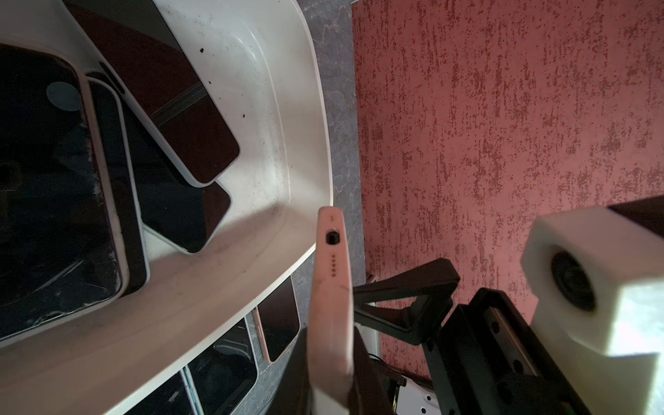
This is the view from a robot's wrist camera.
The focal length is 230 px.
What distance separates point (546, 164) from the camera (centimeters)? 47.2 cm
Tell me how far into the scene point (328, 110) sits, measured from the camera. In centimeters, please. 46.8 cm
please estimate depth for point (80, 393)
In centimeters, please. 13.2 cm
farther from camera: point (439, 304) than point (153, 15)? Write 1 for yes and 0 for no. 0
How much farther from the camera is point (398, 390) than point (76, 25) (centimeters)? 19.4 cm
